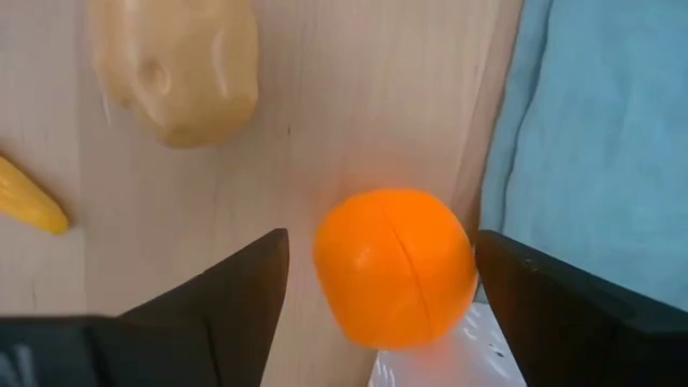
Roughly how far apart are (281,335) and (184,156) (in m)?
0.087

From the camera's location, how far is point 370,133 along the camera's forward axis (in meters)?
0.133

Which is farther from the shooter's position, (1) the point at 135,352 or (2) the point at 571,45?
(2) the point at 571,45

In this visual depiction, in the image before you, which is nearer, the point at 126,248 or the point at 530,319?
the point at 530,319

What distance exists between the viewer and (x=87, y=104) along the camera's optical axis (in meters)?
0.118

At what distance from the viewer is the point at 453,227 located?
0.368 feet

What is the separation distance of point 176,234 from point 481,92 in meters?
0.129

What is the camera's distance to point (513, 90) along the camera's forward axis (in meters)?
0.133

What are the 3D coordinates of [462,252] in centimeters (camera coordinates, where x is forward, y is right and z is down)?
(10.8, 3.7, 1.9)

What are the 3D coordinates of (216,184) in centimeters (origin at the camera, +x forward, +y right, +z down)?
(13.1, -4.7, -0.2)

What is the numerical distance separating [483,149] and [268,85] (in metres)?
0.087

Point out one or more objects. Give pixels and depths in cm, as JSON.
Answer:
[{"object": "orange fruit", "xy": [395, 267], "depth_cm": 10.3}]

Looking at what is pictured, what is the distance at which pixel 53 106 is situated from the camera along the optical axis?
117 millimetres

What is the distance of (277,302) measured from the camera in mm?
104

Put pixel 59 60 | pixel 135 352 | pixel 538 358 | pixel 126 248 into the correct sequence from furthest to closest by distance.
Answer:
pixel 126 248
pixel 59 60
pixel 538 358
pixel 135 352

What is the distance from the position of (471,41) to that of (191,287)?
0.121 m

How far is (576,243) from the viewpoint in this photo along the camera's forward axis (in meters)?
0.154

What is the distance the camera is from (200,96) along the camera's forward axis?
91 millimetres
